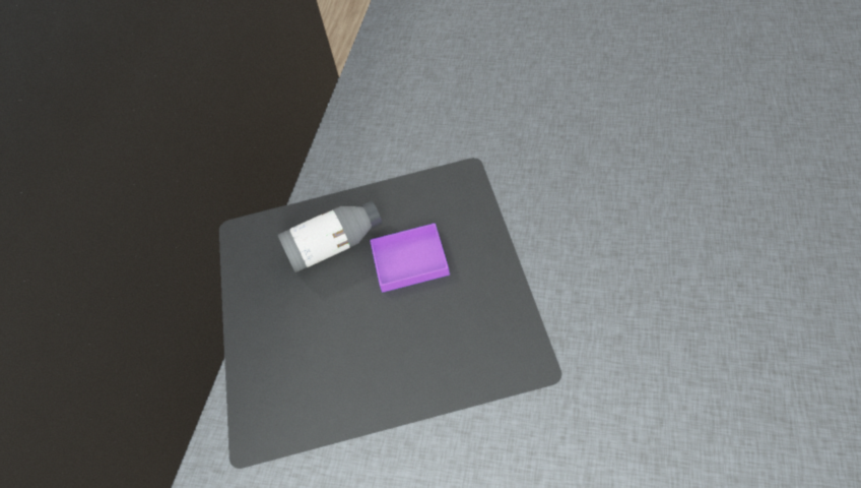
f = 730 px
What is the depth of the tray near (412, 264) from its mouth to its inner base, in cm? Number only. 1.1
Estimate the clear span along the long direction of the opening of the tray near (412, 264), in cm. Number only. 7.5
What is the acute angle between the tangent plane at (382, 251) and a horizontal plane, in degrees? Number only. 0
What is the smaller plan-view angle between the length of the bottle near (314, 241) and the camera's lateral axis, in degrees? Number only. 26
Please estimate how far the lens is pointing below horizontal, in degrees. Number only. 51
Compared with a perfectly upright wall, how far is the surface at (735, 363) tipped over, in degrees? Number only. 90
